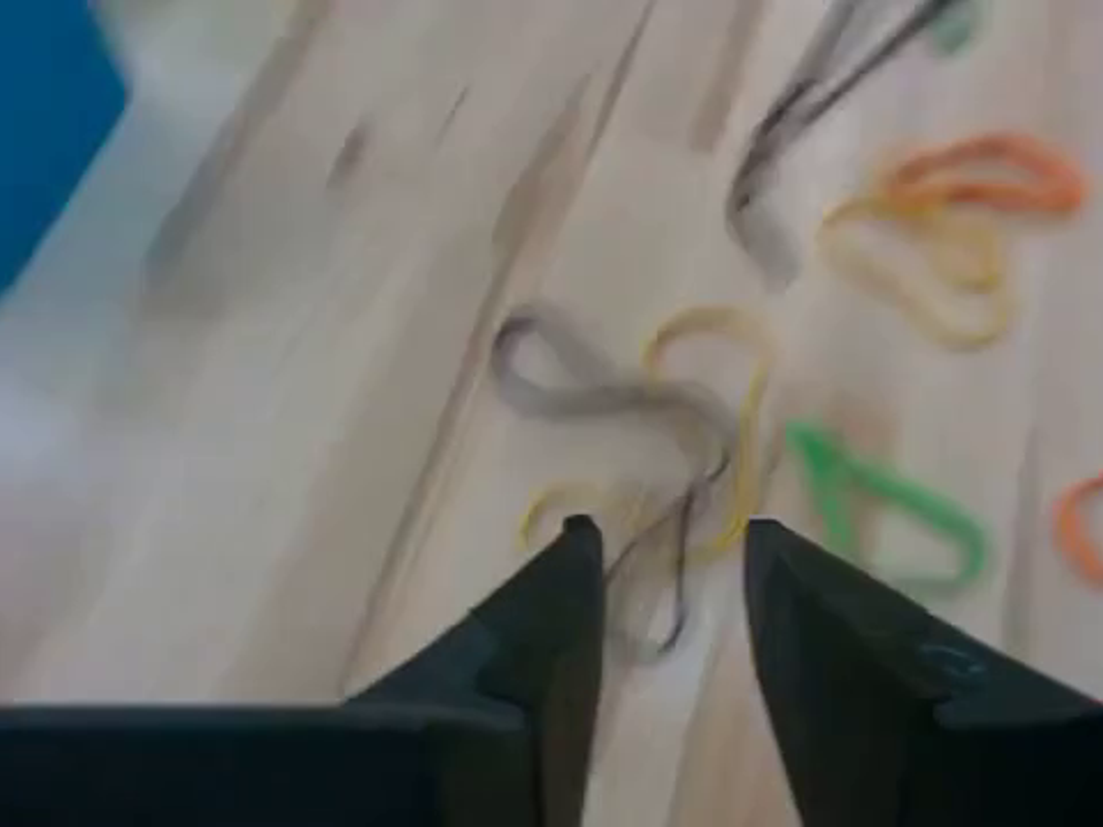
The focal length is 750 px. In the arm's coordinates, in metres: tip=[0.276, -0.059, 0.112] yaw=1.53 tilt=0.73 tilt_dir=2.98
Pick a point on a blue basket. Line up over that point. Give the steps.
Blue basket: at (1, 93)
Where the gripper would land: (601, 632)
Error right in the image ≈ -0.182 m
Error up in the image ≈ 0.146 m
Image right, in the arm's axes = (cos(yaw), sin(yaw)) = (cos(1.53), sin(1.53)) = (0.041, 0.999)
Image up, in the arm's axes = (-sin(yaw), cos(yaw)) = (-0.999, 0.041)
Move = error right × image right + error up × image up = -0.182 × (0.041, 0.999) + 0.146 × (-0.999, 0.041) = (-0.153, -0.176) m
Target = tip + move = (0.276, -0.059) + (-0.153, -0.176) = (0.123, -0.235) m
Distance to move = √((-0.153)² + (-0.176)²) = 0.233 m
Lined up before the move (within 0.02 m)? 0.233 ≥ 0.02, so no
